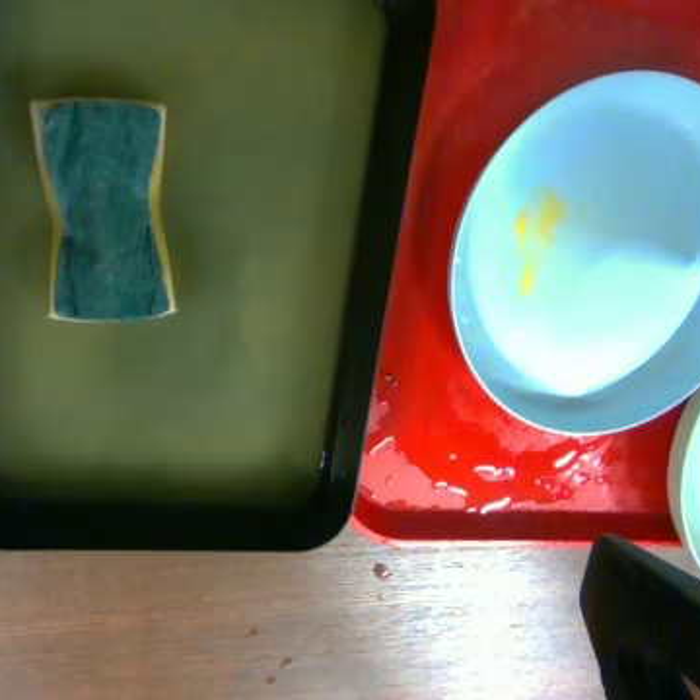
the sponge @ <96, 135> offset from gripper (L/R)	left by 7.3 centimeters
the sponge @ <96, 135> forward separation from the fingertips along the tool axis	19.5 centimeters
the sponge @ <96, 135> up/down from approach axis (gripper frame)	up by 3.9 centimeters
